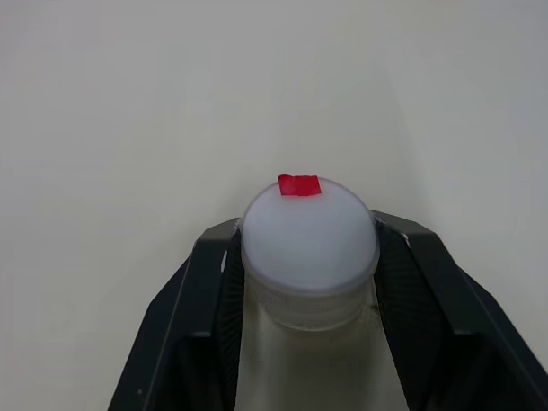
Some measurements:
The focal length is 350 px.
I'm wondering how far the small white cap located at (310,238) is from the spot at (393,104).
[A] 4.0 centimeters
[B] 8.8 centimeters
[B]
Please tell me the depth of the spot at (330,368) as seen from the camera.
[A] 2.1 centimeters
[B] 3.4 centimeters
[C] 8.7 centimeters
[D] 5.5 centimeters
[C]
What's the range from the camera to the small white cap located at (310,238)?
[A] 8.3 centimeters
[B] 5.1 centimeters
[A]
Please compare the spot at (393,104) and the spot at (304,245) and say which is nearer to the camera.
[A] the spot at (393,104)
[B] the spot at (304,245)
[B]
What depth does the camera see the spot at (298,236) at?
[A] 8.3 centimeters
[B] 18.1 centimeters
[A]
